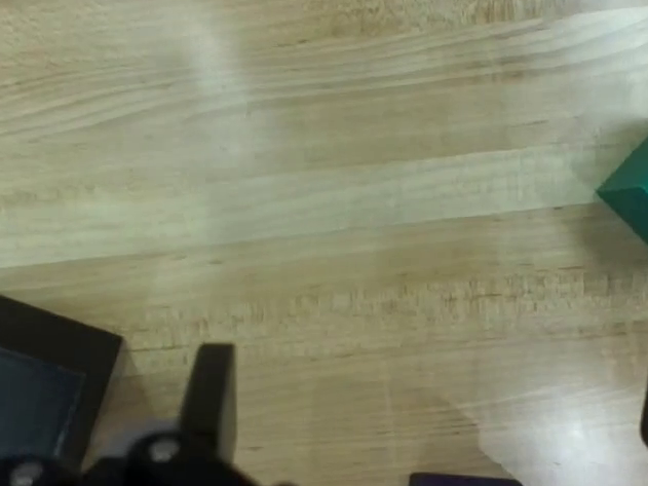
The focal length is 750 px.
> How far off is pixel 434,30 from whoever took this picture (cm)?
Depth: 32.1 cm.
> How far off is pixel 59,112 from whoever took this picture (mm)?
That's 314 mm.
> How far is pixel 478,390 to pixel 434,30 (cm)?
roughly 15.5 cm
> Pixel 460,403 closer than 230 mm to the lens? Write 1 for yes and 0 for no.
0
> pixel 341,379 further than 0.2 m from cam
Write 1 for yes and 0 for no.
1
